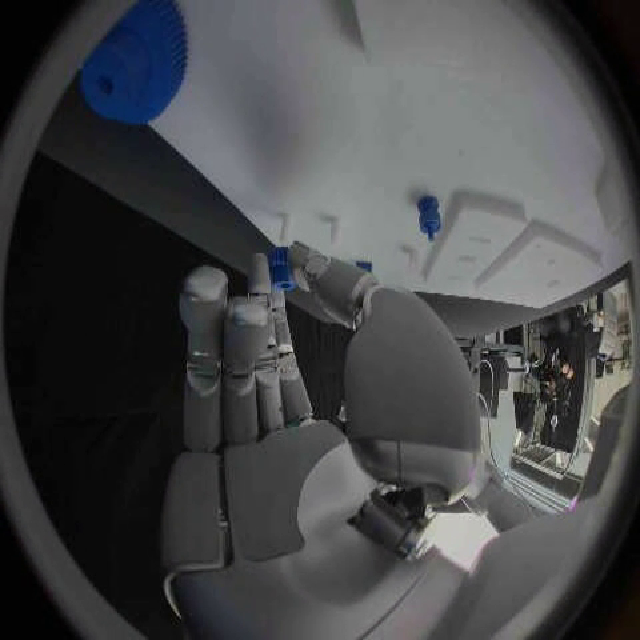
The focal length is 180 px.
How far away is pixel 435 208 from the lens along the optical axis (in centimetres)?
8.8

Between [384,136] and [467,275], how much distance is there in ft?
0.496

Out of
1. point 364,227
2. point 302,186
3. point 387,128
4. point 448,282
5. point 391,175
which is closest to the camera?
point 387,128

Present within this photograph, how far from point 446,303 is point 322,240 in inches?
9.19

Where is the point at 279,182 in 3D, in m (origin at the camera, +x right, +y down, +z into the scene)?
(-0.024, -0.073, 0.105)

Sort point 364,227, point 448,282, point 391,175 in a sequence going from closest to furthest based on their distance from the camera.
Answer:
1. point 391,175
2. point 364,227
3. point 448,282

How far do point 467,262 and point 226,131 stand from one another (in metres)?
0.196

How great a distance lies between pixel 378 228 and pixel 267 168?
91 millimetres

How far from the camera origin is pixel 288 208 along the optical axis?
13.1 cm

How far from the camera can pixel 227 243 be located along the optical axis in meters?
0.213

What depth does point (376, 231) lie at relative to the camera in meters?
0.137

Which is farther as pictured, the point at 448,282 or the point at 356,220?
the point at 448,282

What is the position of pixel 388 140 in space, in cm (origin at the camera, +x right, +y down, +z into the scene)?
(3.5, -6.9, 6.6)

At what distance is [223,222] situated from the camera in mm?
164

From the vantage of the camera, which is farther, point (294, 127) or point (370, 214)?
point (370, 214)

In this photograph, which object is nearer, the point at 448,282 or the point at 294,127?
the point at 294,127

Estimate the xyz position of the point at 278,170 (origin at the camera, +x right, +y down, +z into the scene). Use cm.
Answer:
(-2.3, -7.4, 9.6)

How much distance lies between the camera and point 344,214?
0.413 feet

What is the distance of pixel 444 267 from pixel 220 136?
0.641 ft

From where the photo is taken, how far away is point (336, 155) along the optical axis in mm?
81

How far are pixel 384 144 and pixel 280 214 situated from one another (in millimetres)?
94

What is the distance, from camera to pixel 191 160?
0.085 meters

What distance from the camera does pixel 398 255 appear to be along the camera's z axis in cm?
16.3
